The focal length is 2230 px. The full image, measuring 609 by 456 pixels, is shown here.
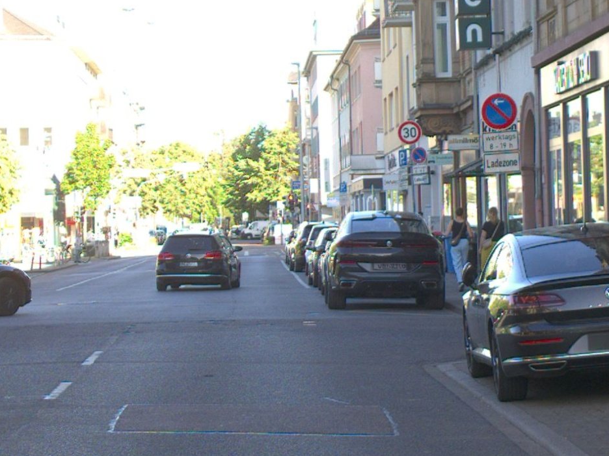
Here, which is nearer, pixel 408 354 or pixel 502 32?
pixel 408 354

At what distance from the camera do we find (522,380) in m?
18.6

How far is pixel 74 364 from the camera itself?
78.7 ft

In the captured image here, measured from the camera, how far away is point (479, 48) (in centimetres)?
6178

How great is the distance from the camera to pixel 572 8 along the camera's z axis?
42.9 meters

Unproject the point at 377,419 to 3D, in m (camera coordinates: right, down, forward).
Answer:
(0.58, 1.50, 17.55)

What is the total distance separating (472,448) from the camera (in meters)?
15.6

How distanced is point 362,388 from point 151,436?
5.19m

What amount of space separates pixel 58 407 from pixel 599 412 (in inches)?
177

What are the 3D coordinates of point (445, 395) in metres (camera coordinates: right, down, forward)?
(1.28, 1.52, 20.22)

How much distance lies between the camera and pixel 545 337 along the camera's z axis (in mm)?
18018

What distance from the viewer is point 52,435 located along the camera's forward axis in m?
16.1

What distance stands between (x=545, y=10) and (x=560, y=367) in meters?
30.4

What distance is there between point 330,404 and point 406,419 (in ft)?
4.42

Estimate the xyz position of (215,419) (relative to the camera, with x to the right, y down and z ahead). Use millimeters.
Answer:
(-701, 1491, 17404)

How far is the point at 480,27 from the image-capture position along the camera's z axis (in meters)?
61.9

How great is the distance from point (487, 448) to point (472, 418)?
2.46 meters

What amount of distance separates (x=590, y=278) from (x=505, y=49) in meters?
37.6

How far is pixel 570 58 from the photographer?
140 ft
